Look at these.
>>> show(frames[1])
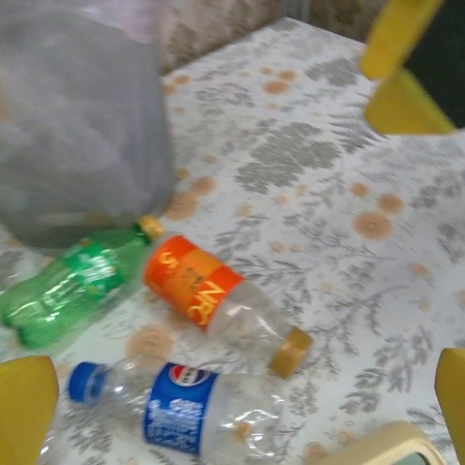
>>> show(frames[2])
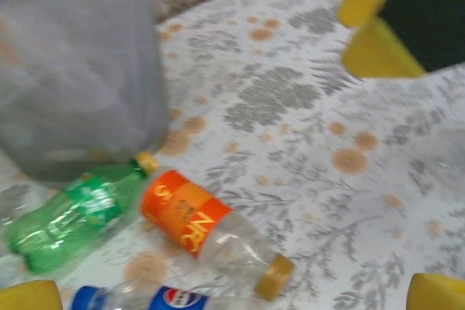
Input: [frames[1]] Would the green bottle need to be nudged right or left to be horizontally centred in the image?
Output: right
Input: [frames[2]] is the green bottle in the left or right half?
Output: left
